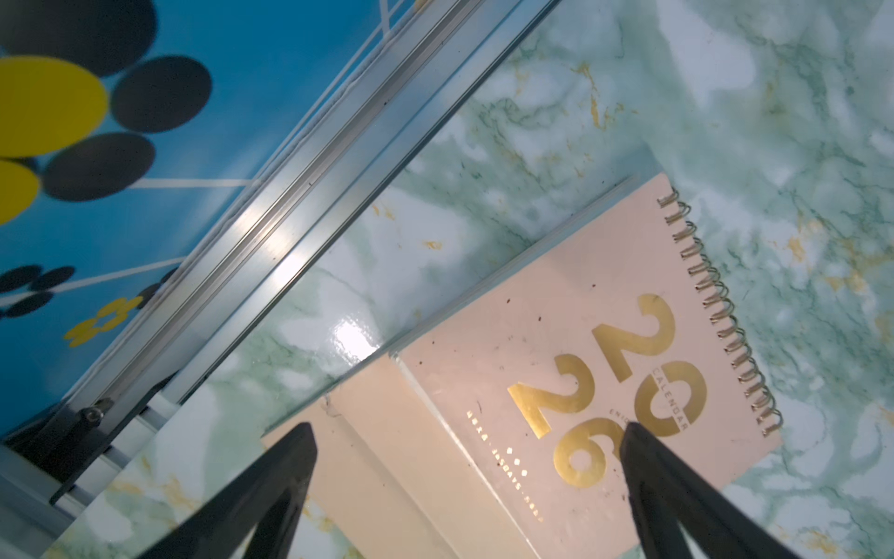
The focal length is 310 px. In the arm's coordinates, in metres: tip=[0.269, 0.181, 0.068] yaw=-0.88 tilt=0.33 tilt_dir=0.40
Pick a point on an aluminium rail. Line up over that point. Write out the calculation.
Aluminium rail: pixel (290, 217)
Going straight down, the gripper lands at: (450, 356)
Offset right in the image ≈ -0.085 m
Offset up in the image ≈ 0.062 m
Image right, in the arm's axes = (cos(yaw), sin(yaw)) = (cos(-0.88), sin(-0.88)) = (0.637, -0.771)
Image up, in the arm's axes = (-sin(yaw), cos(yaw)) = (0.771, 0.637)
Move = offset right × image right + offset up × image up = -0.085 × (0.637, -0.771) + 0.062 × (0.771, 0.637) = (-0.006, 0.105) m
Target = tip + move = (0.269, 0.181) + (-0.006, 0.105) = (0.263, 0.286) m
Distance to move = √((-0.006)² + 0.105²) = 0.105 m
Lined up already (within 0.02 m)? 0.105 ≥ 0.02, so no
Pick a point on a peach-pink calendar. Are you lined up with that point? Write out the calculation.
Peach-pink calendar: pixel (532, 349)
Going straight down, the gripper lands at: (450, 356)
Offset right in the image ≈ 0.039 m
Offset up in the image ≈ 0.003 m
Image right, in the arm's axes = (cos(yaw), sin(yaw)) = (cos(-0.88), sin(-0.88)) = (0.637, -0.771)
Image up, in the arm's axes = (-sin(yaw), cos(yaw)) = (0.771, 0.637)
Move = offset right × image right + offset up × image up = 0.039 × (0.637, -0.771) + 0.003 × (0.771, 0.637) = (0.027, -0.028) m
Target = tip + move = (0.269, 0.181) + (0.027, -0.028) = (0.296, 0.153) m
Distance to move = √(0.027² + (-0.028)²) = 0.039 m
Lined up (within 0.02 m)? 0.039 ≥ 0.02, so no
